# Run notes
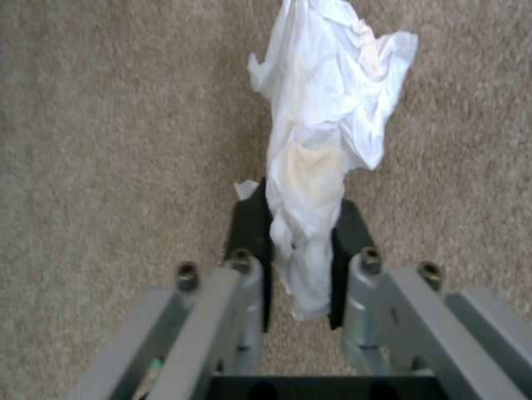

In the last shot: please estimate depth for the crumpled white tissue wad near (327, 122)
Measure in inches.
4.0 in

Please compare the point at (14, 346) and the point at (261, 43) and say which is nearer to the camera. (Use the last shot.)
the point at (261, 43)

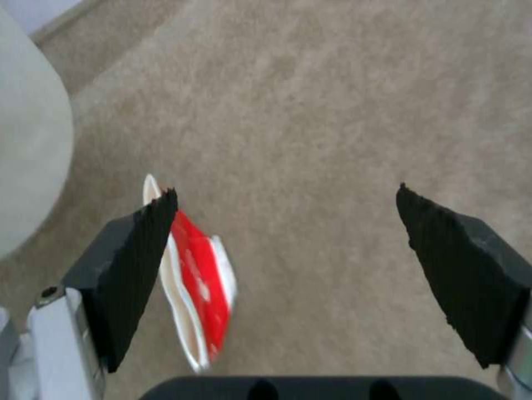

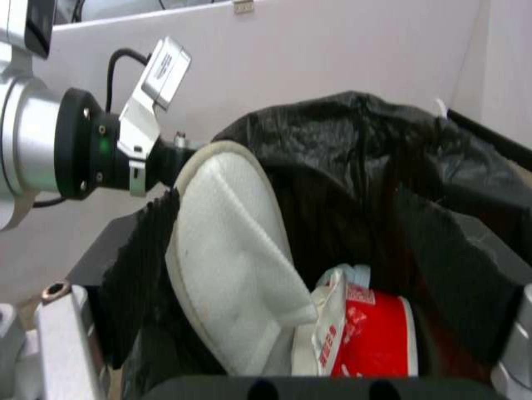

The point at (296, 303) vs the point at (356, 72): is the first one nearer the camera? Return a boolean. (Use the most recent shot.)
true

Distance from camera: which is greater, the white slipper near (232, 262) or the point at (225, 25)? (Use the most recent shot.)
the point at (225, 25)

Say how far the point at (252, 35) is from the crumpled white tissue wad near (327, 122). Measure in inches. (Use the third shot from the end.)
2.9 in

